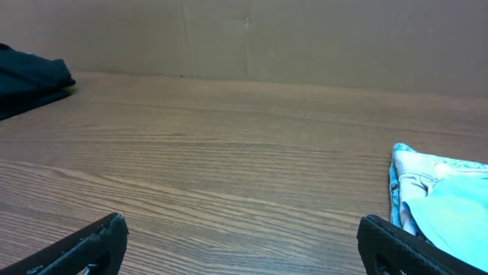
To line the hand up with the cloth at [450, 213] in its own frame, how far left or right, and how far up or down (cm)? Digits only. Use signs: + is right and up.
(20.1, -9.5)
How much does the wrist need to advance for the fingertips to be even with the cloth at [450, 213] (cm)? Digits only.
11.5
